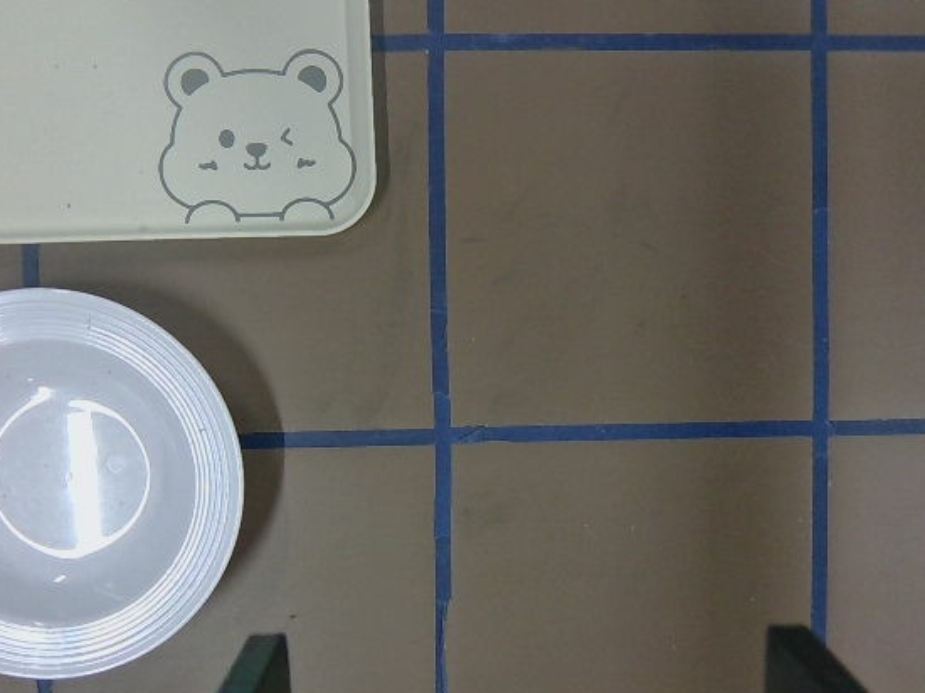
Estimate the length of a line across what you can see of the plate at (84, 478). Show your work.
Physical size: about 21.9 cm
Edges: (82, 293), (82, 673)
Size in pixels = 673 - 293 = 380 px
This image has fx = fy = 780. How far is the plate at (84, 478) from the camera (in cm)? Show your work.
Distance = focal length * physical size / size in pixels = 780 * 21.9 / 380 = 45.0 cm
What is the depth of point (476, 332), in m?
0.479
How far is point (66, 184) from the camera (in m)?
0.463
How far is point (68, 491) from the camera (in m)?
0.468
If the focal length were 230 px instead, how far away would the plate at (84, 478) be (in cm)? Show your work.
Distance = focal length * physical size / size in pixels = 230 * 21.9 / 380 = 13.3 cm
